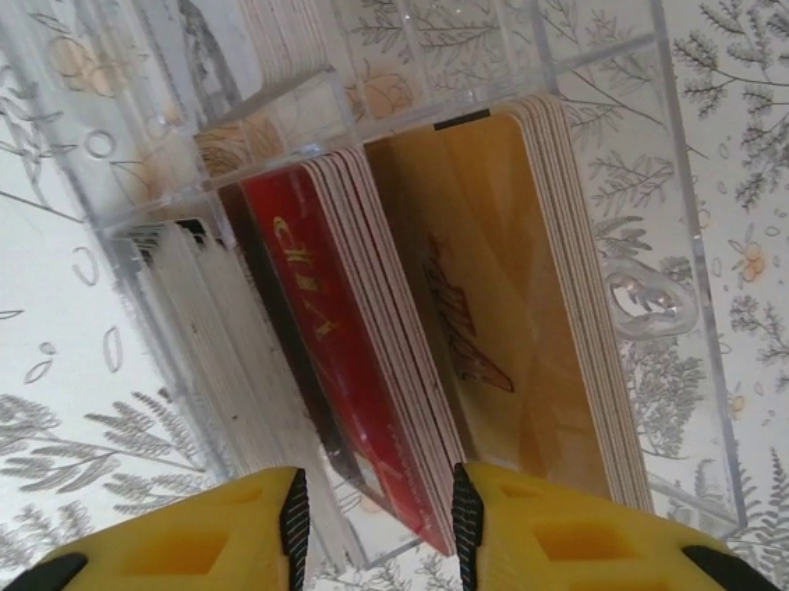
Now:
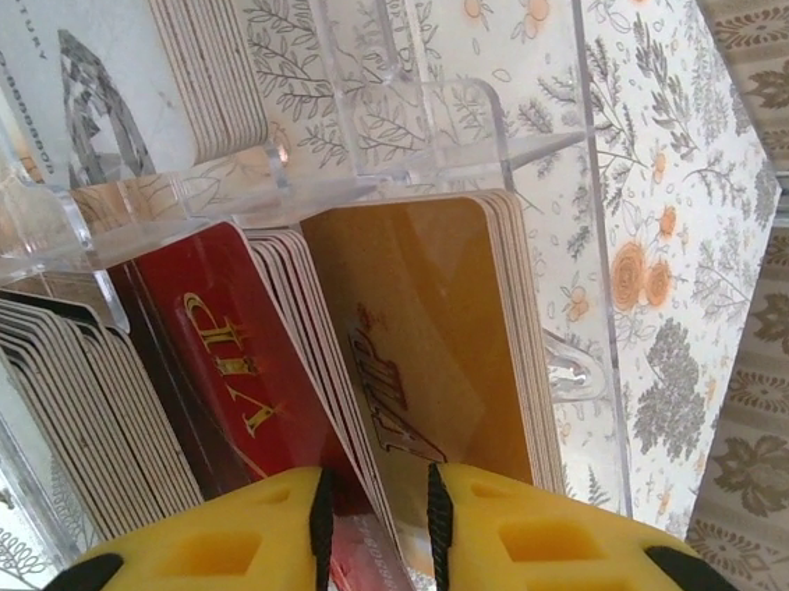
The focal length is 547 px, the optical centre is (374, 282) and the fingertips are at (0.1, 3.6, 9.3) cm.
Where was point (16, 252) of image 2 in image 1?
[169, 189]
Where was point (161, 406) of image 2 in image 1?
[261, 307]
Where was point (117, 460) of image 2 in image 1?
[222, 350]
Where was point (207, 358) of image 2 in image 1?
[289, 273]
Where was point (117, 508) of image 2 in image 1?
[225, 392]
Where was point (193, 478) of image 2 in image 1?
[291, 370]
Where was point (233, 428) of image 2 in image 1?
[306, 334]
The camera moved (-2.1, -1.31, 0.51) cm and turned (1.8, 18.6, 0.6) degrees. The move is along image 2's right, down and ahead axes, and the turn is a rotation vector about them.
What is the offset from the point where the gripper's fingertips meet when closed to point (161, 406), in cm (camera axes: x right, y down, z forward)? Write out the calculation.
Same point in image 1: (261, 307)
Lens distortion: small
Corrected for the turn = (261, 307) rotated by (-1.8, -18.6, -0.6) degrees = (55, 331)
Parallax in x = 55 - 161 = -106 px
Pixels from centre = 55 - 374 = -319 px
Depth = (focal length * move right - pixels from centre * move ahead) / parallax = (547 * (-2.1) - (-319) * 0.51) / (-106) = (-1148.7 - (-162.69)) / (-106) = -986.01 / (-106) = 9.3 cm
Right of the camera = (x - centre x) * depth / focal length = (161 - 374) * 9.3 / 547 = -3.6 cm
Down from the camera = (y - centre y) * depth / focal length = (406 - 282) * 9.3 / 547 = 2.1 cm
Offset = (right, down, depth) - fingertips = (-3.6, 2.1, 9.3) - (0.1, 3.6, 9.3) = (-3.7, -1.5, 0.0) cm
If I closed now, would that point be between the fingertips? maybe
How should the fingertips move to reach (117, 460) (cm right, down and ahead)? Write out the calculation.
Same point in image 1: (222, 350)
Lens distortion: small
Corrected for the turn = (222, 350) rotated by (-1.8, -18.6, -0.6) degrees = (3, 383)
Parallax in x = 3 - 117 = -114 px
Pixels from centre = 3 - 374 = -371 px
Depth = (focal length * move right - pixels from centre * move ahead) / parallax = (547 * (-2.1) - (-371) * 0.51) / (-114) = (-1148.7 - (-189.21)) / (-114) = -959.49 / (-114) = 8.4 cm
Right of the camera = (x - centre x) * depth / focal length = (117 - 374) * 8.4 / 547 = -3.9 cm
Down from the camera = (y - centre y) * depth / focal length = (460 - 282) * 8.4 / 547 = 2.7 cm
Offset = (right, down, depth) - fingertips = (-3.9, 2.7, 8.4) - (0.1, 3.6, 9.3) = (-4.0, -0.9, -0.9) cm
If I closed now, would that point be between the fingertips? maybe
